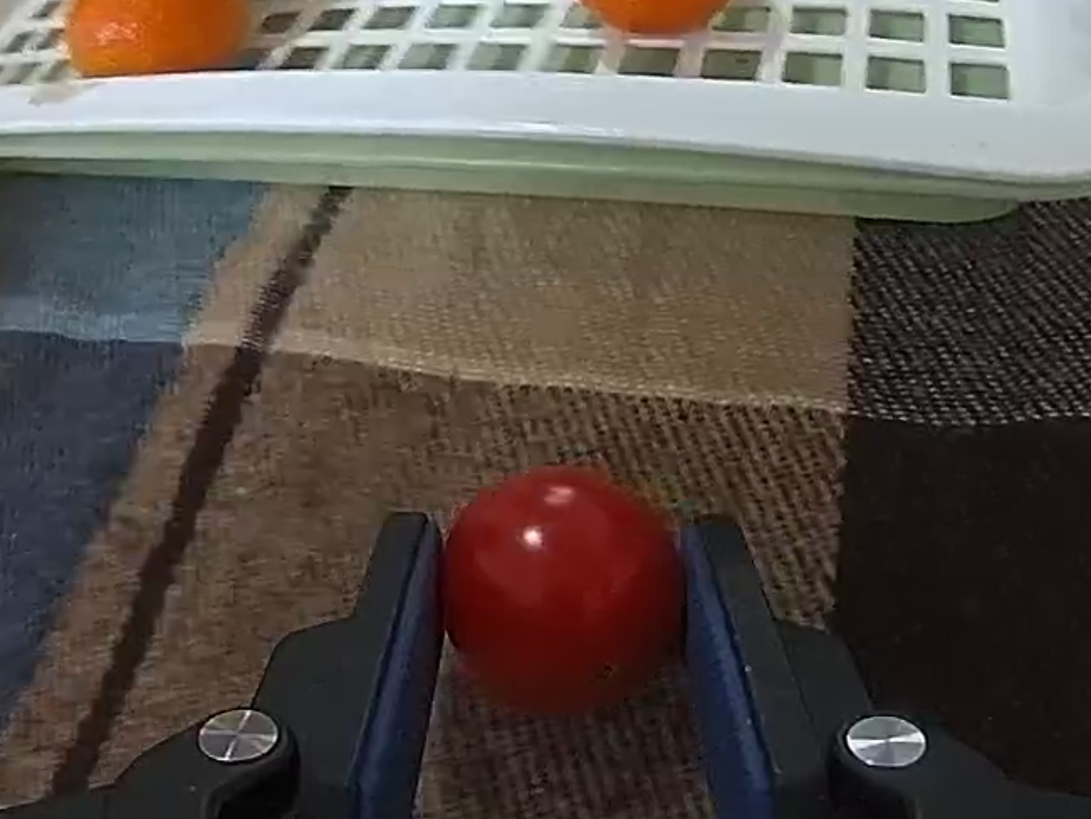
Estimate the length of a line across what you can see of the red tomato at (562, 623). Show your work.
True size: about 2.9 cm
Endpoints: (562, 467), (562, 712)
Size in pixels = 712 - 467 = 245 px
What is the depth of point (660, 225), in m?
0.181
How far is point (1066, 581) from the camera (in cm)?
12.3
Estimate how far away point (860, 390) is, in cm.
15.1
